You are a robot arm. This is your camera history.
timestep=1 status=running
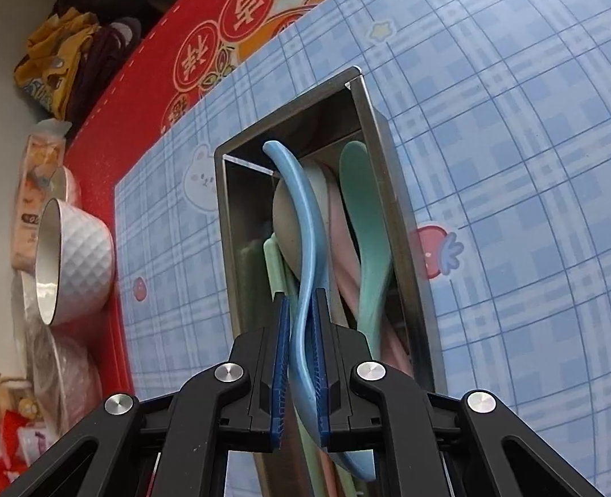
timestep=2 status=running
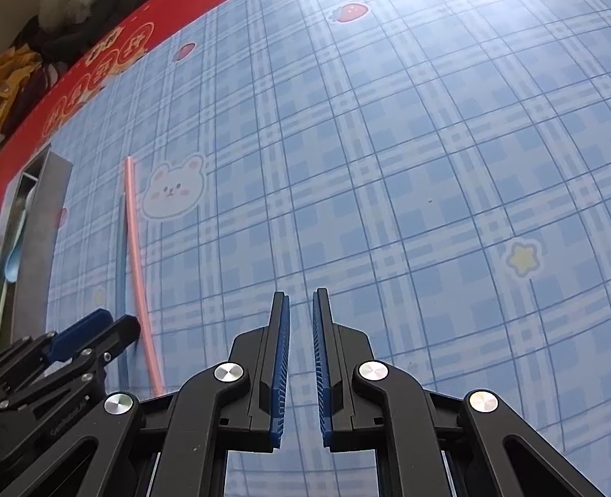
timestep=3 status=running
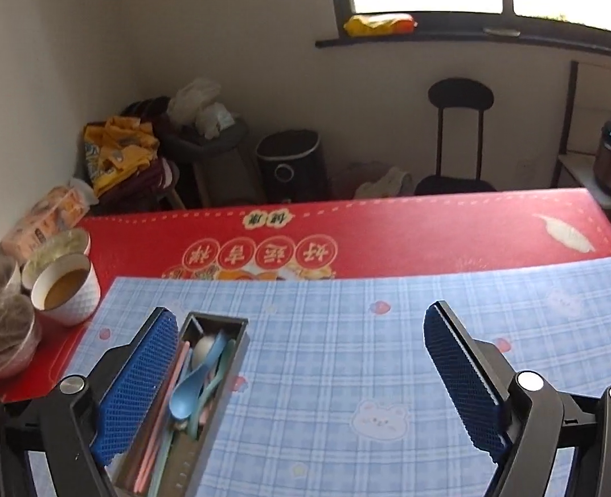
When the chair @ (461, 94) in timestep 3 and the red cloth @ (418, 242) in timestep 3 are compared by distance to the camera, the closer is the red cloth.
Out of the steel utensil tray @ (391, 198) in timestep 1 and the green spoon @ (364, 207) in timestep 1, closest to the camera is the steel utensil tray.
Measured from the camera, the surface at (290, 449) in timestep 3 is 0.36 m away.
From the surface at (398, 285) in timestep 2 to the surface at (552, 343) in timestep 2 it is 0.08 m.
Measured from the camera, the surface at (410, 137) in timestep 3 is 1.28 m away.
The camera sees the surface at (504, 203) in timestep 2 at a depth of 0.14 m.
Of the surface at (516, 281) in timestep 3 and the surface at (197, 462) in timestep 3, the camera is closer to the surface at (197, 462) in timestep 3.
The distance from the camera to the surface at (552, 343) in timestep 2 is 0.12 m.
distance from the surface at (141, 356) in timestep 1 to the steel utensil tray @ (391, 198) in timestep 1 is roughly 0.29 m
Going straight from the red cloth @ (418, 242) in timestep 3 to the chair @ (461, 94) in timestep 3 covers 0.80 m.
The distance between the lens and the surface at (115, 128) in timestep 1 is 0.39 m.
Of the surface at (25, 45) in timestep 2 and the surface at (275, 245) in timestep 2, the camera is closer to the surface at (275, 245) in timestep 2.
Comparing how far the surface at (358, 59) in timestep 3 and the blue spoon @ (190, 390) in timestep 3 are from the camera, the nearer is the blue spoon @ (190, 390) in timestep 3.
